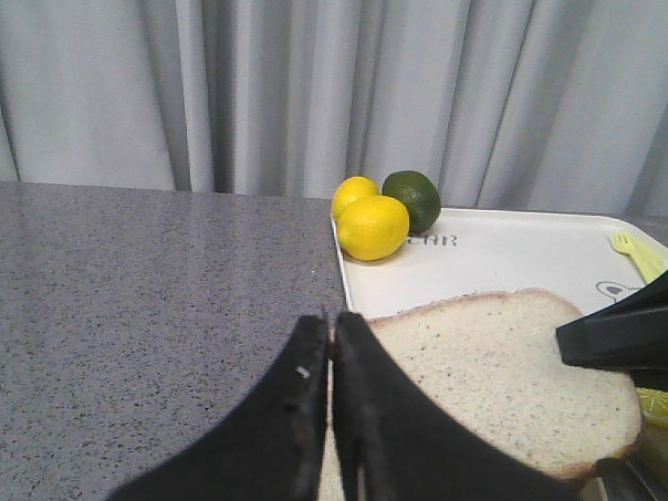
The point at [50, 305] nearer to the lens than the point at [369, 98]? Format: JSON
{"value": true}
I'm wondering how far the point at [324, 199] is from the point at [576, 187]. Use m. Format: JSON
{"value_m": 0.366}
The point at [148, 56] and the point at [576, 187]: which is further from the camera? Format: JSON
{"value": "point at [576, 187]"}
